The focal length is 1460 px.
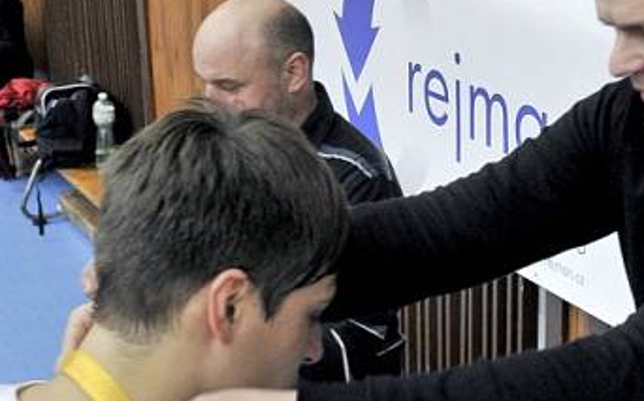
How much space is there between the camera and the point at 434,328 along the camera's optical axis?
5.24 metres

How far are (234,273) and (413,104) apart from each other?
3297mm

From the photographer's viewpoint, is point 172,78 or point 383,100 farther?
point 172,78

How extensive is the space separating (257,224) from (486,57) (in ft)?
9.26

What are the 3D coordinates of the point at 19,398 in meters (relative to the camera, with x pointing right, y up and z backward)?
(-0.33, -0.22, -1.61)

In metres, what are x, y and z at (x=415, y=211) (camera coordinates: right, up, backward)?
(0.14, -0.02, -2.20)

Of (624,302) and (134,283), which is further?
(624,302)

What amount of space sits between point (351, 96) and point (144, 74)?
314 cm

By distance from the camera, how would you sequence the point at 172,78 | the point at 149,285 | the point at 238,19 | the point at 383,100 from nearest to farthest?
1. the point at 149,285
2. the point at 238,19
3. the point at 383,100
4. the point at 172,78

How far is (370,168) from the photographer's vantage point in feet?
10.8

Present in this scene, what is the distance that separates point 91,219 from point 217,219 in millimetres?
6573

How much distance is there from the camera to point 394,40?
4.86m

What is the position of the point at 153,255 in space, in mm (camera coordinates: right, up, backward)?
(-178, -58, -1550)

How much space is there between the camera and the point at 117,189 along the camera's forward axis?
1.60 meters

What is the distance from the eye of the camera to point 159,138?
161 cm

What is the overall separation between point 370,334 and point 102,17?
5820 mm

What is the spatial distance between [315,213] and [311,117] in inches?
71.5

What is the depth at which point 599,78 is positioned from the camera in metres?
3.78

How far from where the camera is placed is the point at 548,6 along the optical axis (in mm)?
3968

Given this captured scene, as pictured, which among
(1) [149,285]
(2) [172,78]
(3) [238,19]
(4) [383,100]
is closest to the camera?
(1) [149,285]

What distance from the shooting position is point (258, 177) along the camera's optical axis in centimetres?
157

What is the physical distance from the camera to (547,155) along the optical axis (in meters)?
2.25

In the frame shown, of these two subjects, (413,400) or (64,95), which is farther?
(64,95)
